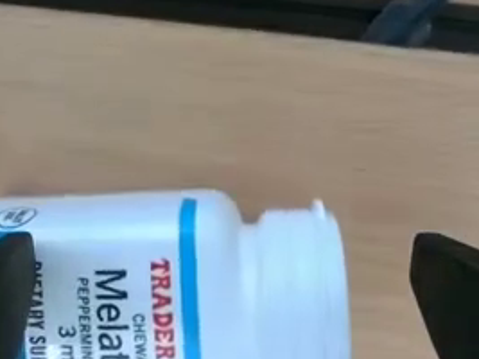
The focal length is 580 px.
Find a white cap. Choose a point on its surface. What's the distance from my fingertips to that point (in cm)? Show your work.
Where the fingertips would meet: at (231, 254), depth ≈ 10.9 cm
White cap: at (296, 241), depth ≈ 11.7 cm
Forward = object depth - fingertip depth = 11.7 - 10.9 = 0.8 cm
Right of the fingertips ≈ 1.4 cm
Down from the fingertips ≈ -0.1 cm
Distance = √(forward² + right² + down²) = √(0.8² + 1.4² + (-0.1)²) = 1.6 cm
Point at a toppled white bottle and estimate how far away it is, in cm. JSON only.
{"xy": [189, 318], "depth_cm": 11.3}
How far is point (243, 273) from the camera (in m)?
0.12
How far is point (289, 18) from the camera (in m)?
0.26
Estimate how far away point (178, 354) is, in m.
0.11
